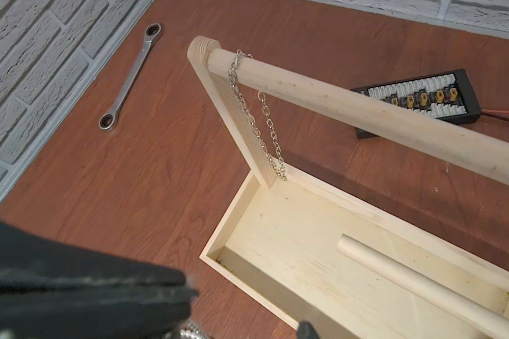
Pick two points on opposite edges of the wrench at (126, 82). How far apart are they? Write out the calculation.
Real span: about 22.5 cm
Edge pixels: (103, 130), (157, 23)
Span in the image = sqrt((157 - 103)^2 + (130 - 23)^2) = 120 px
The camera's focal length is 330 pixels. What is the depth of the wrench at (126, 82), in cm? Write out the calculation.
Distance from the camera = focal length * real span / span in the image = 330 * 22.5 / 120 = 61.9 cm
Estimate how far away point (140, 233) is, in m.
0.475
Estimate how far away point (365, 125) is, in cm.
19.4
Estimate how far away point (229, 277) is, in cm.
38.3
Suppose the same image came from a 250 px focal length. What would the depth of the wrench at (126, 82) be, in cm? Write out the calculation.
Distance from the camera = focal length * real span / span in the image = 250 * 22.5 / 120 = 46.9 cm
